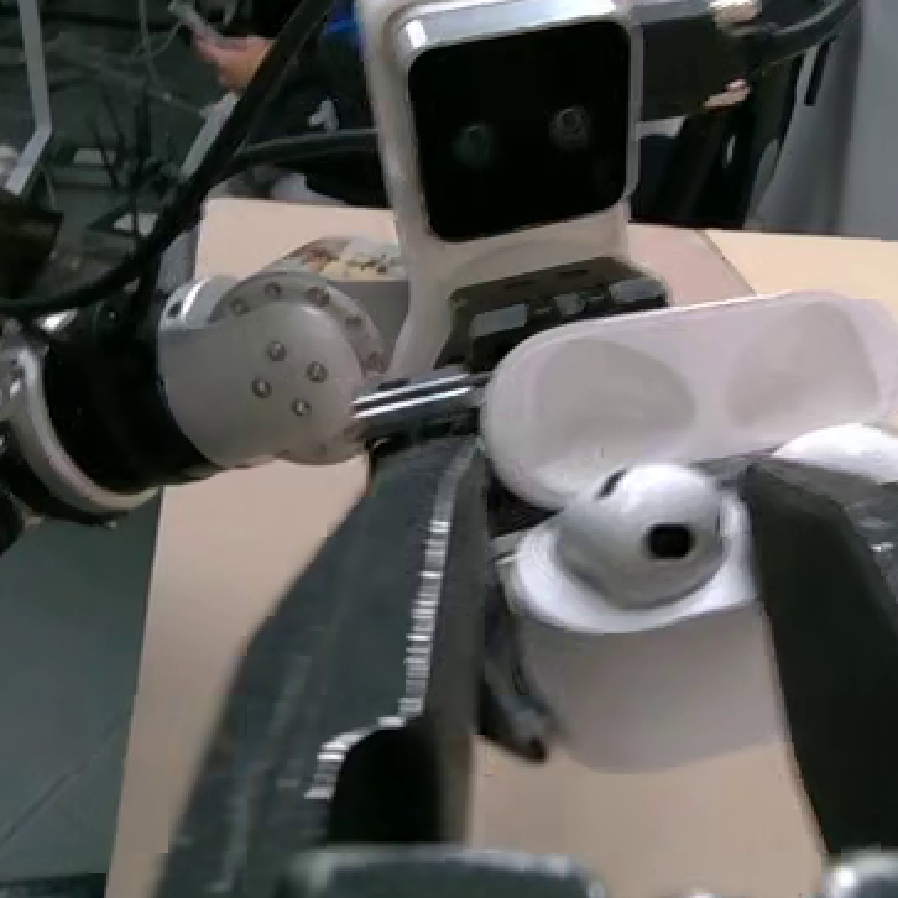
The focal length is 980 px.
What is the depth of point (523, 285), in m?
0.18
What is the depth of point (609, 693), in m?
0.11
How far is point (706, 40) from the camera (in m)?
0.18
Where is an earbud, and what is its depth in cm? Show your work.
Location: (644, 535)
Edge pixels: (557, 535), (721, 535)
Apparent span = 721 - 557 = 164 px
Physical span ~ 1.8 cm
Distance from the camera = focal length * physical span / apparent span = 980 * 1.8 / 164 = 10.8 cm
